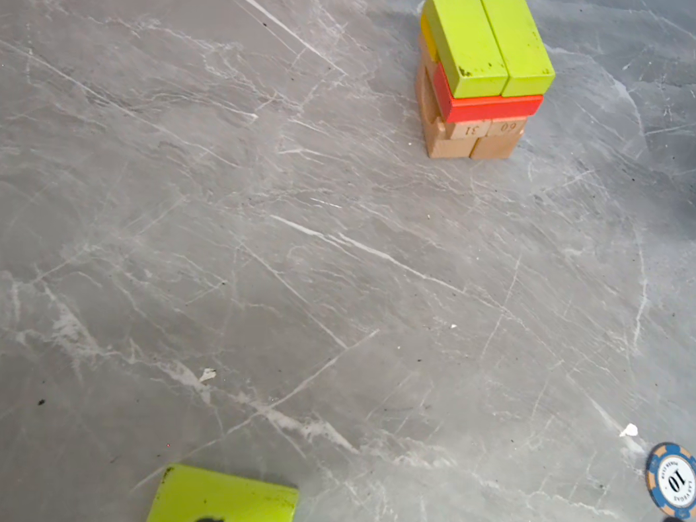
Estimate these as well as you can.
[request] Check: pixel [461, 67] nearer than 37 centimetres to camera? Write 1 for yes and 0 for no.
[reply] 1
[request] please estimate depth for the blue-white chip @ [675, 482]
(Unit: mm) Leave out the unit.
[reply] 230
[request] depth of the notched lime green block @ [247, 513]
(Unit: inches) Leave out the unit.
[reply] 8.3
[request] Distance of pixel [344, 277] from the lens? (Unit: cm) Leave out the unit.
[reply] 27.2
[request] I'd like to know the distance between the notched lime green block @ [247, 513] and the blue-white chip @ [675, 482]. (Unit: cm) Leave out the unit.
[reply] 24.4
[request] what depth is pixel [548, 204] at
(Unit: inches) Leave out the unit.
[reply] 11.8
